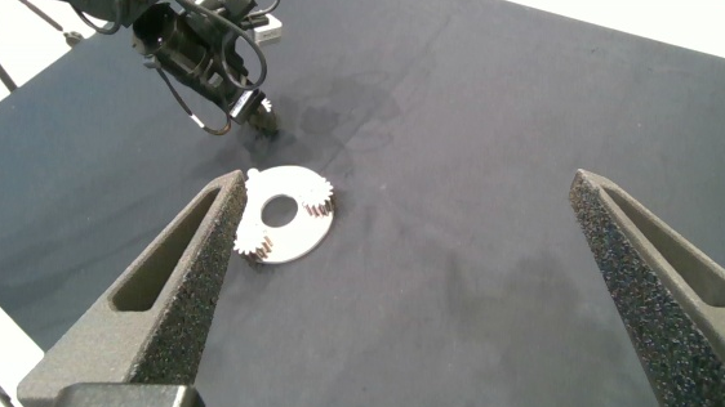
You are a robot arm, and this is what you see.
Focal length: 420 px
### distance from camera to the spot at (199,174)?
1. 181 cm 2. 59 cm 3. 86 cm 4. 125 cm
2

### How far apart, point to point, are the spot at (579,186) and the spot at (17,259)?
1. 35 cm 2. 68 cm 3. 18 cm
2

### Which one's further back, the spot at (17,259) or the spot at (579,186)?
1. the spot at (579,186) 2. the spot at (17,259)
2

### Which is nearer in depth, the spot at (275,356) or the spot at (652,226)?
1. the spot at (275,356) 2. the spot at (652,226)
2

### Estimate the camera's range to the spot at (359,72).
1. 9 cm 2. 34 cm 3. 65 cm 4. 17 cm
3

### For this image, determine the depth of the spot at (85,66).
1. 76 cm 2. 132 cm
1

